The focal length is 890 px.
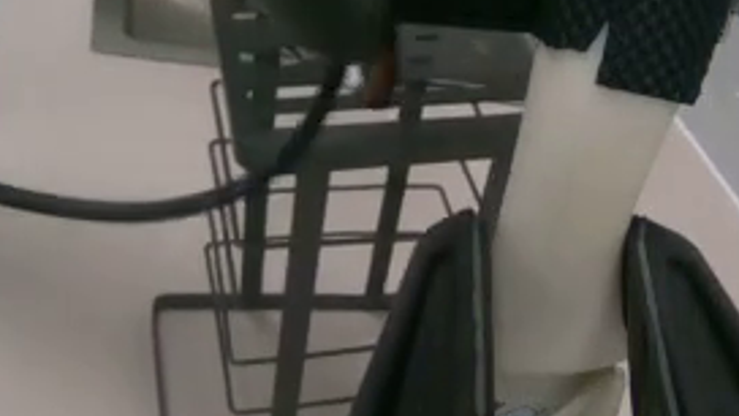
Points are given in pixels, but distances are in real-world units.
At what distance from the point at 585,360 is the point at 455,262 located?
24 millimetres

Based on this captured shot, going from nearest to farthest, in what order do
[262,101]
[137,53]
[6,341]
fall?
[262,101] → [6,341] → [137,53]

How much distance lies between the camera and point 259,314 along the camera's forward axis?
0.548 meters

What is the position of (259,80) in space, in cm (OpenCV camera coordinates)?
(-4.1, -4.9, 35.9)

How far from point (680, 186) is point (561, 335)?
729 mm

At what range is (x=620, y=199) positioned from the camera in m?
0.108

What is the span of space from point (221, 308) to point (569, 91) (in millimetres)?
458

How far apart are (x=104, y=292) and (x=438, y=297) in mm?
470

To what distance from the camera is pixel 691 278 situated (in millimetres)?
103

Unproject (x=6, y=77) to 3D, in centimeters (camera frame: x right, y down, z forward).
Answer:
(-25.9, -9.3, 68.9)

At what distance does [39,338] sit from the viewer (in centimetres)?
50.7

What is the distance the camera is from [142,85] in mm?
717

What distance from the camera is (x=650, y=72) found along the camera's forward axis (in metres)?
0.103

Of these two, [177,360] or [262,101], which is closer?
[262,101]

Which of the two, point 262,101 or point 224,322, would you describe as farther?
point 224,322

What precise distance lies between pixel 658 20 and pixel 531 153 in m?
0.022

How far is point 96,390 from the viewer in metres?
0.488

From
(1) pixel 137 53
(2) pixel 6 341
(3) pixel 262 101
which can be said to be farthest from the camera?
(1) pixel 137 53

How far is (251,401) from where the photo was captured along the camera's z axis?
498 mm

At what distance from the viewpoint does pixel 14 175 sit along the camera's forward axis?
0.604 m

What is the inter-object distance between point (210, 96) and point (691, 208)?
42.0 cm

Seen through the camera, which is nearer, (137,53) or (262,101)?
(262,101)

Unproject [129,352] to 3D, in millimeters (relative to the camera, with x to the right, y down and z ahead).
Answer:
(-132, 81, 512)
